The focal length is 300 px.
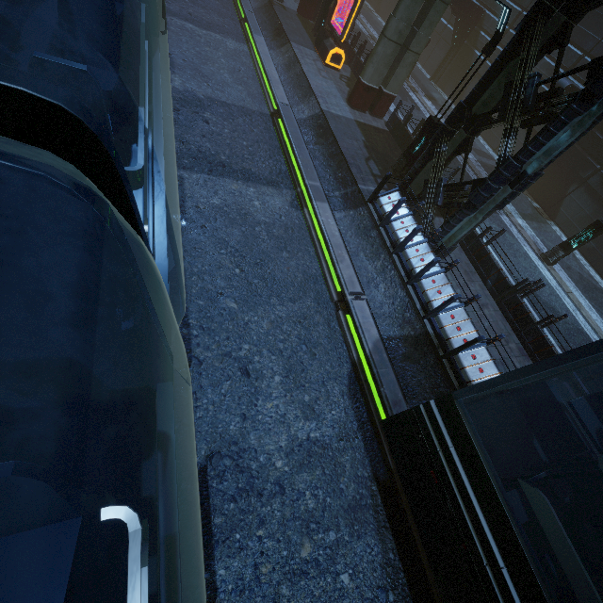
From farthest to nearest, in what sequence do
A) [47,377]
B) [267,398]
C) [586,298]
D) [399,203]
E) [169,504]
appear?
[586,298]
[399,203]
[267,398]
[169,504]
[47,377]

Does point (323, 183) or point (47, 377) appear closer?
point (47, 377)

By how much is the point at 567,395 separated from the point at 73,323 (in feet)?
39.4

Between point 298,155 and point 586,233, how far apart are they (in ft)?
42.5

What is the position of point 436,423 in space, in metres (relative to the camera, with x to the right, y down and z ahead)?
(2.20, 1.99, 4.91)

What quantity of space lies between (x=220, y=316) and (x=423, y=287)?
5966mm

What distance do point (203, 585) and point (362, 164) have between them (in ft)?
43.8

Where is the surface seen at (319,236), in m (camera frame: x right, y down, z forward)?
(0.63, -2.20, 10.28)

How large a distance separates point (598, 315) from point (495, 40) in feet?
40.3

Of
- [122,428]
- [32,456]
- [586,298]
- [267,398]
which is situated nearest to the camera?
[32,456]

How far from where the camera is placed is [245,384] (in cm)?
686

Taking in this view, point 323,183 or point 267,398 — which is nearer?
point 267,398

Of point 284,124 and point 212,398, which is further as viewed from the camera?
point 284,124

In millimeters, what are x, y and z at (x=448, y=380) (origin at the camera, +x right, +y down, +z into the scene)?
(3888, 2088, 8000)

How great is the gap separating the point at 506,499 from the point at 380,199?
9259mm

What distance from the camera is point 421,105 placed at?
20.3m

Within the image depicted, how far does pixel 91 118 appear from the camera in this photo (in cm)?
144

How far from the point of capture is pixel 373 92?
14672 mm

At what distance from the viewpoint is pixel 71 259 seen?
1462mm

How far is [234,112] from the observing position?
12758mm

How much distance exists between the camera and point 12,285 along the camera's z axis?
1515 millimetres

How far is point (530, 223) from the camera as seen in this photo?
54.2 ft

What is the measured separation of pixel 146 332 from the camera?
2.24m
